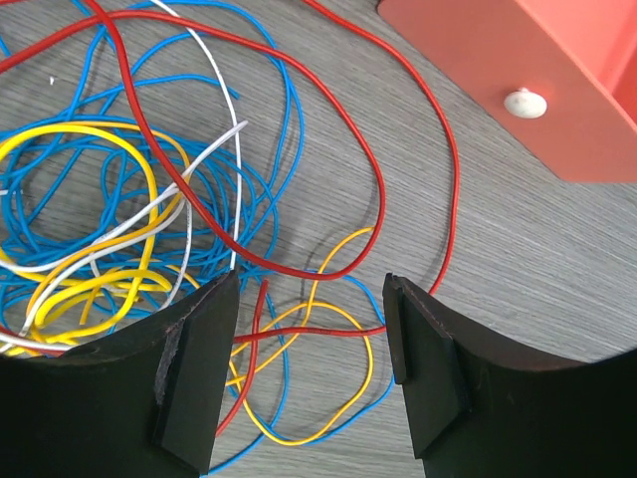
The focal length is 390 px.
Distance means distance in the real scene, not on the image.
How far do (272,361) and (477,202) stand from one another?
0.161 meters

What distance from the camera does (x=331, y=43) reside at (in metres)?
0.205

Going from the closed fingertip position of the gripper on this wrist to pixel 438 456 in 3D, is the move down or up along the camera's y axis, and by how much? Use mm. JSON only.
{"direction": "down", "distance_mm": 33}

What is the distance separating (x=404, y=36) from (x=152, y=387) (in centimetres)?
21.7

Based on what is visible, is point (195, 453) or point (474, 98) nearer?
point (195, 453)

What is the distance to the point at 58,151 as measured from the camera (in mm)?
169

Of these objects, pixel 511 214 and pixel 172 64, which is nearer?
pixel 172 64

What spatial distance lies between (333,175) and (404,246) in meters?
0.062

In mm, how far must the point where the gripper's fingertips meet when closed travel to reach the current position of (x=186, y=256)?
55

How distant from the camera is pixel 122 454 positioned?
68 millimetres

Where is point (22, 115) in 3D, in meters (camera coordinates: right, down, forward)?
(-0.126, -0.052, 0.163)

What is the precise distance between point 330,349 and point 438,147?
0.448 feet

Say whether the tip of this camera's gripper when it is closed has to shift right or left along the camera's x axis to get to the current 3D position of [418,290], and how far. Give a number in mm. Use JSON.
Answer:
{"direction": "right", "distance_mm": 34}

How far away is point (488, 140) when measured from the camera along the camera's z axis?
9.78 inches

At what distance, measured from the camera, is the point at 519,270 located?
10.67 inches

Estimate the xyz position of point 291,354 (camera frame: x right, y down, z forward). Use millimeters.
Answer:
(-16, 65, 219)

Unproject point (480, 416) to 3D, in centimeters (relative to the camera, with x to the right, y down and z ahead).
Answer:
(2.8, 3.1, 6.7)

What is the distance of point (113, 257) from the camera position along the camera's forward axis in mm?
167

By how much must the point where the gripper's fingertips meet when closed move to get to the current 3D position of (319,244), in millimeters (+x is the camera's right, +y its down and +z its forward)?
(3, -15, 67)

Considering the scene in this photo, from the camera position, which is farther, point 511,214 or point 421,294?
point 511,214

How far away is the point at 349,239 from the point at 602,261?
0.736 feet

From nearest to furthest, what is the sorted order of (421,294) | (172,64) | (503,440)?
(503,440) → (421,294) → (172,64)

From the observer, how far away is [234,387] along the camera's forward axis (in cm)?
20.8

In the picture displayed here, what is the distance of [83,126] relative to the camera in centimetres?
15.3

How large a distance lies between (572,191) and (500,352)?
0.854ft

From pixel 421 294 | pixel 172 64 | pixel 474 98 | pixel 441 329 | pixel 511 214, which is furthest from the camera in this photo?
pixel 511 214

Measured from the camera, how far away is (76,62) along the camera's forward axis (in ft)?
0.548
